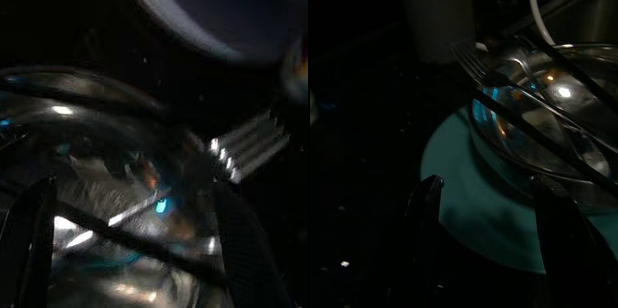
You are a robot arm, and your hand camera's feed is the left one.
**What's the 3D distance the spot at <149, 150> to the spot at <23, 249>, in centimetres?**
~14.4 cm

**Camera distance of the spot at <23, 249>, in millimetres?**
Roughly 78 mm.

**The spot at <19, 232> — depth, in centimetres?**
It's 8.2 cm away.

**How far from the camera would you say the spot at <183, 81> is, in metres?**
I'd estimate 0.368 m.

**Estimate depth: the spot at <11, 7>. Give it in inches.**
Looks like 12.1 in.

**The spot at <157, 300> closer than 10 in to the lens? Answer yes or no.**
yes

